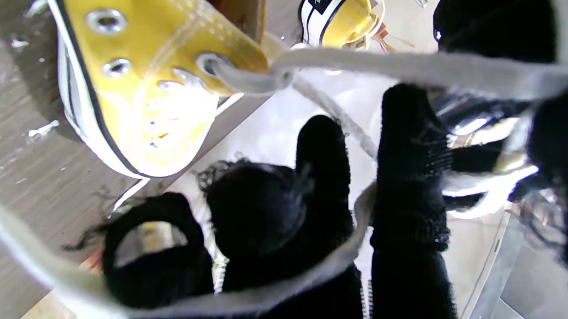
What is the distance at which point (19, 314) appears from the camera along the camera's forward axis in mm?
375

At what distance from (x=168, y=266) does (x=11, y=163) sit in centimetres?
13.5

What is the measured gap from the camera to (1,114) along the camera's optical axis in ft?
0.419

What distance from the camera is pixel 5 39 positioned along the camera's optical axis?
103mm

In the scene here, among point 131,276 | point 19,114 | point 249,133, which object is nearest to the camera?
point 131,276

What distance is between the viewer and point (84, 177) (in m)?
0.232

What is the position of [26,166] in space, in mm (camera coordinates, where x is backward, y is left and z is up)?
(-167, 139, -4)

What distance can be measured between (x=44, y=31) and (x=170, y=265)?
9.9cm

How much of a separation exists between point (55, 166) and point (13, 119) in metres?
0.064

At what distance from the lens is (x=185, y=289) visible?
7.9 centimetres

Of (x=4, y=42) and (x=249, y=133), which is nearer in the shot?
(x=4, y=42)

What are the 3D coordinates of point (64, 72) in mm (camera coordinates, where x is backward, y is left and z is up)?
(-130, 92, 36)

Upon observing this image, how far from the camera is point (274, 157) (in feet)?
1.654

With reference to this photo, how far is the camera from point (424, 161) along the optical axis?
0.099 meters

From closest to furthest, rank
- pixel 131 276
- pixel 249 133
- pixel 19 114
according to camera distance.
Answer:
pixel 131 276, pixel 19 114, pixel 249 133

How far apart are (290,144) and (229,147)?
10.1 cm

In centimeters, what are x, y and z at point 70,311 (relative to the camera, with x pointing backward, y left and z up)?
(-39.9, 27.8, -19.8)

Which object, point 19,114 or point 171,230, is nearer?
point 171,230

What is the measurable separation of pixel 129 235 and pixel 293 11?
283mm

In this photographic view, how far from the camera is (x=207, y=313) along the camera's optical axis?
3.06 inches

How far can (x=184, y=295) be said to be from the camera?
0.078 meters

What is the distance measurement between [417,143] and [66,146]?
190 mm
